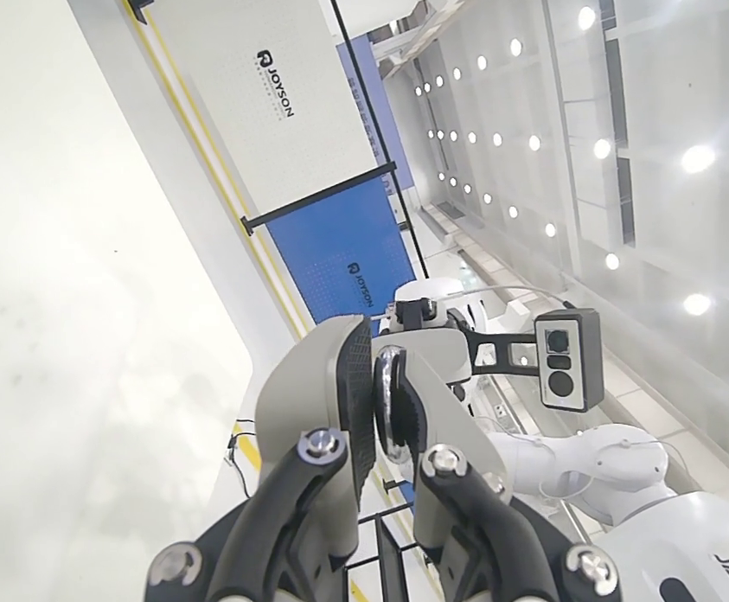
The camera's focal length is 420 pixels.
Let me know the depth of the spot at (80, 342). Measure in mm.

348mm

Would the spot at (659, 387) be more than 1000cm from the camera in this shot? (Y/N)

N

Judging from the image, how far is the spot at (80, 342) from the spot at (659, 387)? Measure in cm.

987.0cm

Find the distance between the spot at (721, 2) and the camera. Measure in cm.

569.5cm

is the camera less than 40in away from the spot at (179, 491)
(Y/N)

Y

